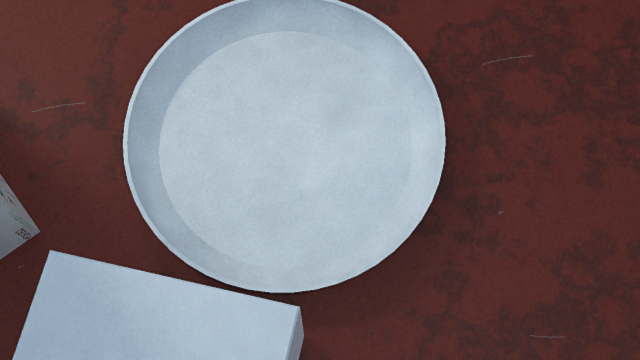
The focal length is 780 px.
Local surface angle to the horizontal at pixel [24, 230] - 90°
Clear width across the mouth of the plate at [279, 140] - 6.2 in
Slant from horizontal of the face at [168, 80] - 41°
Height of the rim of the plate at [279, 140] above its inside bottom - 0.6 in
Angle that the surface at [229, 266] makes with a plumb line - 49°
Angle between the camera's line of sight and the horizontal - 71°
